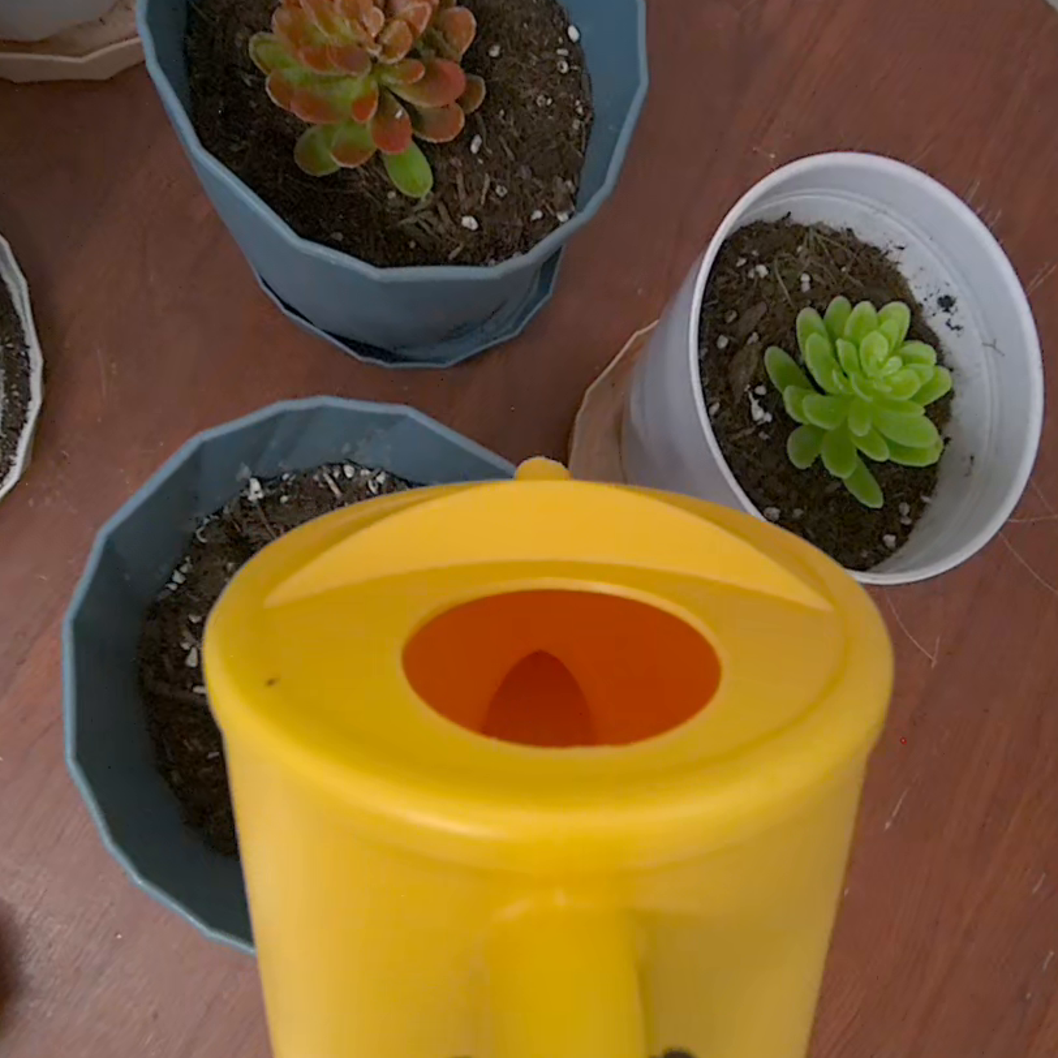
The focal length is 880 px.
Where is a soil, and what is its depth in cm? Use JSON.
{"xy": [506, 173], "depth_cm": 27.7}
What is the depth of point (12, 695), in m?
0.320
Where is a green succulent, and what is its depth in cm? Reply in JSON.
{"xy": [871, 379], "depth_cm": 28.6}
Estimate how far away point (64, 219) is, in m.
0.326
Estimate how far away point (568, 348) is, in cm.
37.7
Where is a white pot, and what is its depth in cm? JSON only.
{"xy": [863, 194], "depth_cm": 29.9}
